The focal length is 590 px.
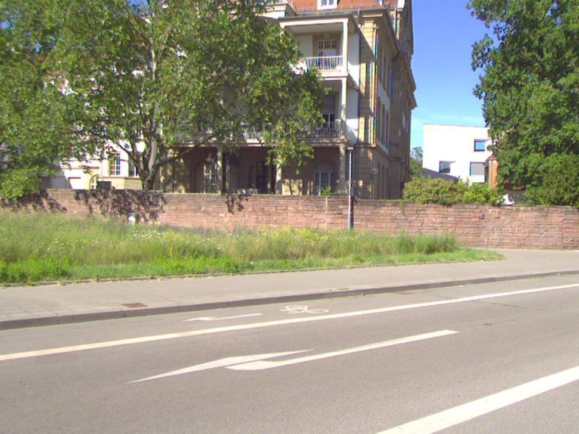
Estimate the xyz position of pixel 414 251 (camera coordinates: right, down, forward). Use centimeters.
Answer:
(444, 119, 2111)

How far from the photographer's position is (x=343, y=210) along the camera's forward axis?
30.1 m

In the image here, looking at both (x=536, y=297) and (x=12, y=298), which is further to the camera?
(x=536, y=297)

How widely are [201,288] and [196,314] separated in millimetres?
2100

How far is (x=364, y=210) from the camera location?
98.4ft

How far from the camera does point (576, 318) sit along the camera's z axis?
970 centimetres

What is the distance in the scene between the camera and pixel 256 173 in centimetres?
4462

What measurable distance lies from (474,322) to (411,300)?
2.55 meters

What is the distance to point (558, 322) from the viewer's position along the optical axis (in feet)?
29.9

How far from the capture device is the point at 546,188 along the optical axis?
3196 centimetres

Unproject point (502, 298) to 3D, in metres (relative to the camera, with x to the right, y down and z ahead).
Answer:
(4.36, 1.61, 12.07)

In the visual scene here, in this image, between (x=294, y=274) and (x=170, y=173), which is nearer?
(x=294, y=274)

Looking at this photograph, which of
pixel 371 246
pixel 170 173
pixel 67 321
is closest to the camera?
pixel 67 321

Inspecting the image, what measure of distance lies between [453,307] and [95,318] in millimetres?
6235

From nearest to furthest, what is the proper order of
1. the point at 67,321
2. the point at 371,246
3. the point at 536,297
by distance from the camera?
the point at 67,321 < the point at 536,297 < the point at 371,246

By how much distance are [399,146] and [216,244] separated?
1545 inches

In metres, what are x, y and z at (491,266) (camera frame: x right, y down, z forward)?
(6.37, 1.49, 18.60)

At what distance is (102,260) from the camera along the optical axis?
45.7 ft

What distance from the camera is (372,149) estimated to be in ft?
138

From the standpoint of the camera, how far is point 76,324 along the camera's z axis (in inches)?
336

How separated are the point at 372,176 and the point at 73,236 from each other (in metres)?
29.2

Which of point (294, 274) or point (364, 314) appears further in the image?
point (294, 274)

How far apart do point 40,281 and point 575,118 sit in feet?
98.3
